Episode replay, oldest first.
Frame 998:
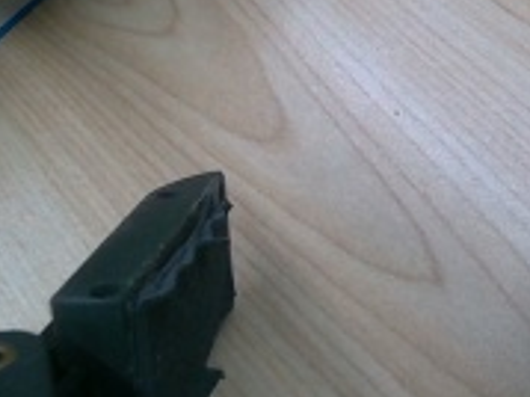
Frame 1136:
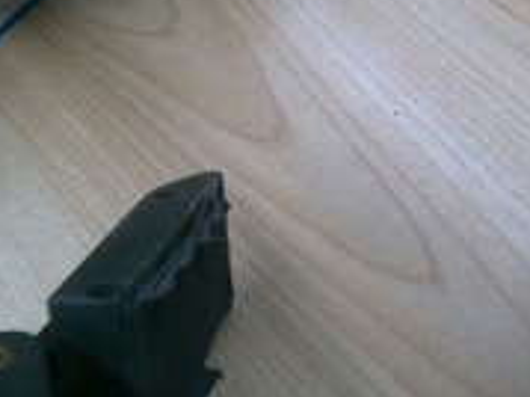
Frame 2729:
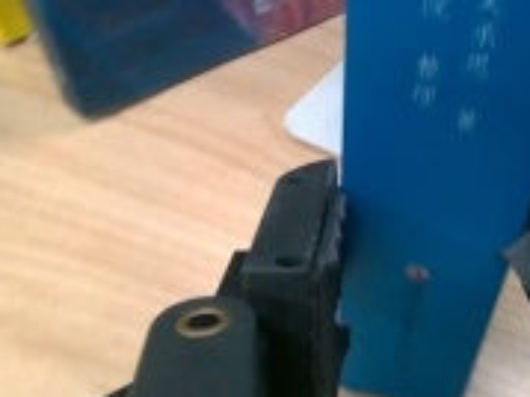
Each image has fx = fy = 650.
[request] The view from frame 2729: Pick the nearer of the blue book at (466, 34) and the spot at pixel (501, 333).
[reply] the blue book at (466, 34)
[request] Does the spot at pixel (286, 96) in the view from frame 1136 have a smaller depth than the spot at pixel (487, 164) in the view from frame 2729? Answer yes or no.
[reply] no
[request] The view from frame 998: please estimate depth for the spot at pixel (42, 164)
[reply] 12.7cm
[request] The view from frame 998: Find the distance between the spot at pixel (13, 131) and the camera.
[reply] 13.2cm
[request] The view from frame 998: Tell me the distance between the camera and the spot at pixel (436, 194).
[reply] 11.2cm
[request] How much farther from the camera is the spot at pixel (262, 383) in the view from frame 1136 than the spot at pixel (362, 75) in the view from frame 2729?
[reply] 2.3cm
